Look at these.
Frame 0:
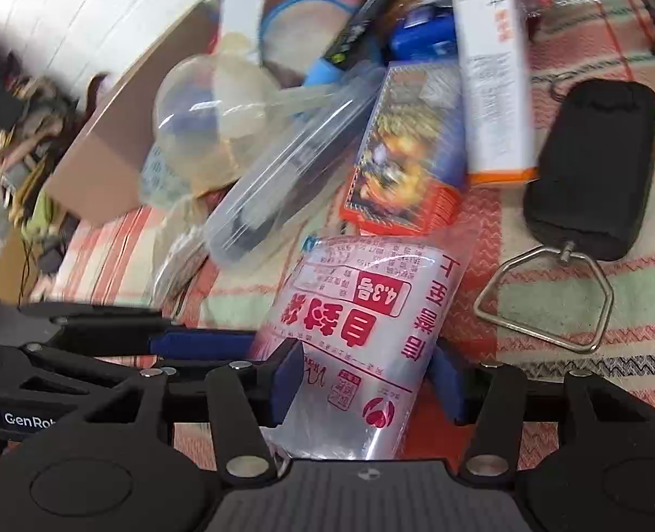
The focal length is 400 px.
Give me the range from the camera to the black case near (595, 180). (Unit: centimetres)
The distance from the camera to the black case near (595, 180) comes out to 12.8 cm.
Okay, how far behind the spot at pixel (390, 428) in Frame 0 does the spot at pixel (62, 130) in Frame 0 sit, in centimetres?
The extra depth of the spot at pixel (62, 130) in Frame 0 over the spot at pixel (390, 428) in Frame 0 is 54.7 cm.
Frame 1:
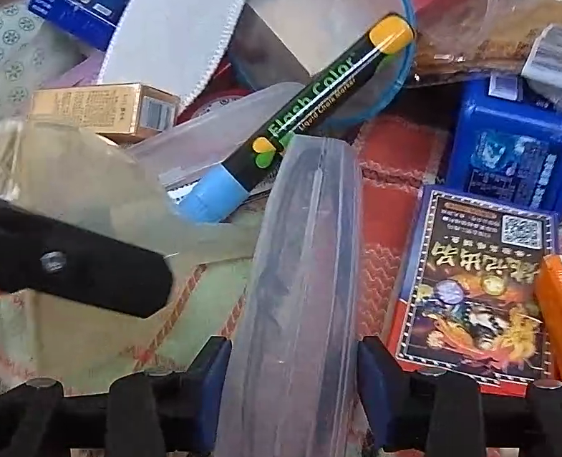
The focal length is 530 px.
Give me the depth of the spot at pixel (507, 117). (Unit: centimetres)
From the look of it, the spot at pixel (507, 117) is 19.2 cm from the camera.
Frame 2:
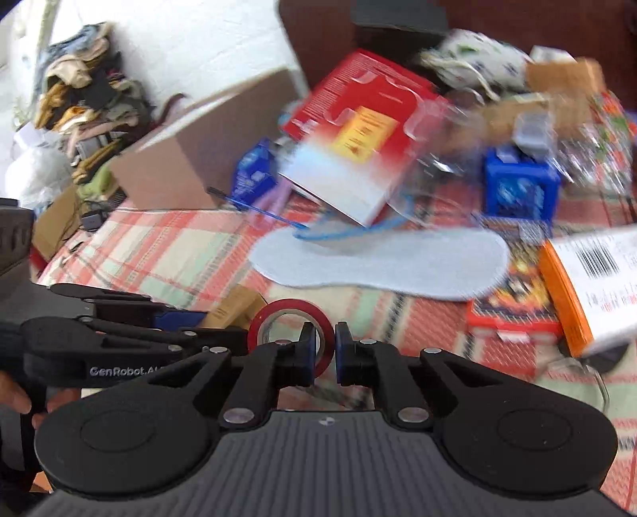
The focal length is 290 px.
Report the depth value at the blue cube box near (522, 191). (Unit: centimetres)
Looking through the camera, the blue cube box near (522, 191) is about 17.2 cm away.
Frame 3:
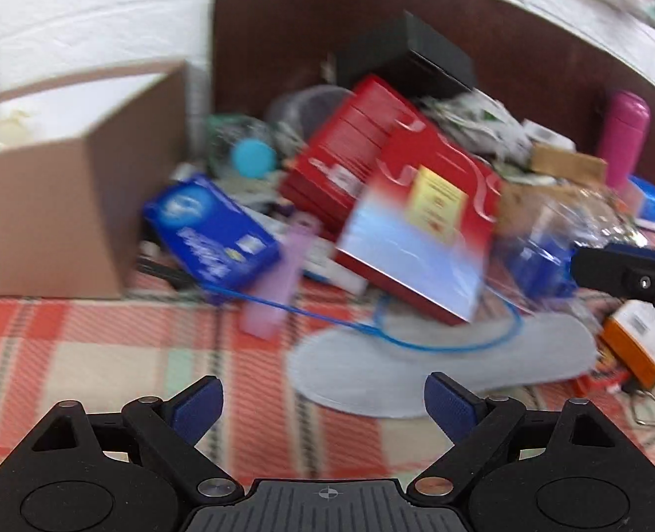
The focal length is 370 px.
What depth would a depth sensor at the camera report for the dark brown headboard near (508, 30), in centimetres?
The dark brown headboard near (508, 30) sits 34.5 cm from the camera.
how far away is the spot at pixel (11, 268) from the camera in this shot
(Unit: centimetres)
Looking through the camera, the spot at pixel (11, 268) is about 19.2 cm away.
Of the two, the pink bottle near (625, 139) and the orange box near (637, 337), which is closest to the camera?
Comparing how far the pink bottle near (625, 139) and the orange box near (637, 337) are from the camera, the nearer is the orange box.
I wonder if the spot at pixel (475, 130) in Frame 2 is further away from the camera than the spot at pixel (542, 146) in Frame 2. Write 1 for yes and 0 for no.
1
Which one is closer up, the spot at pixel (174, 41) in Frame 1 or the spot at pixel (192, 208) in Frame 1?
When the spot at pixel (174, 41) in Frame 1 and the spot at pixel (192, 208) in Frame 1 are compared by distance to the camera, the closer is the spot at pixel (192, 208) in Frame 1.
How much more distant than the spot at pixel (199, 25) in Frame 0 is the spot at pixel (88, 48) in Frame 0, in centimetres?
Seen from the camera, the spot at pixel (88, 48) in Frame 0 lies further off than the spot at pixel (199, 25) in Frame 0 by about 12.9 cm.
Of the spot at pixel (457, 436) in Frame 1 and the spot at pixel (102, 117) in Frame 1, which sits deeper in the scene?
Between the spot at pixel (457, 436) in Frame 1 and the spot at pixel (102, 117) in Frame 1, the more distant from the lens is the spot at pixel (102, 117) in Frame 1.
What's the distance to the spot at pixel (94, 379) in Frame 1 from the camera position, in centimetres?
The depth at the spot at pixel (94, 379) in Frame 1 is 17.8 cm.
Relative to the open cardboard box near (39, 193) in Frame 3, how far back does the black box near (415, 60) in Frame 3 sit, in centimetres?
The black box near (415, 60) in Frame 3 sits deeper in the scene than the open cardboard box near (39, 193) in Frame 3, by 10.0 cm.
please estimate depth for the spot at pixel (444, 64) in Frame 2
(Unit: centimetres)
The distance from the camera to the spot at pixel (444, 64) in Frame 2 is 24.2 cm.
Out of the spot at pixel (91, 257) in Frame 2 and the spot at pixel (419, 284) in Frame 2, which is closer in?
From the camera's viewpoint, the closer of the spot at pixel (91, 257) in Frame 2 and the spot at pixel (419, 284) in Frame 2 is the spot at pixel (419, 284) in Frame 2.
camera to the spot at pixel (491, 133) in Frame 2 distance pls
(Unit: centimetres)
The distance from the camera to the spot at pixel (491, 133) in Frame 2 is 18.1 cm.
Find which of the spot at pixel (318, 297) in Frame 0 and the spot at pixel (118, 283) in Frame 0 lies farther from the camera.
Checking the spot at pixel (318, 297) in Frame 0 against the spot at pixel (118, 283) in Frame 0, the farther from the camera turns out to be the spot at pixel (118, 283) in Frame 0.
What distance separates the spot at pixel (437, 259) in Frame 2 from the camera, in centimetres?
The depth at the spot at pixel (437, 259) in Frame 2 is 19.2 cm.
